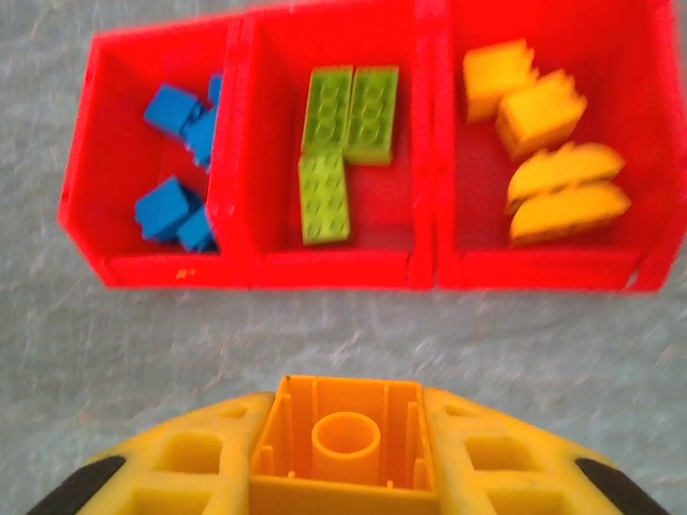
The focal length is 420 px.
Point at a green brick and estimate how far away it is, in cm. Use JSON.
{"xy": [325, 220], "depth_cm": 28.9}
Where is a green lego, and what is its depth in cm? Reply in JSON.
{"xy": [327, 107], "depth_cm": 30.6}
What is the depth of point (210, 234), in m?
0.298
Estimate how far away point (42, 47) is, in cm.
43.0
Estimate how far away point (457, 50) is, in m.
0.279
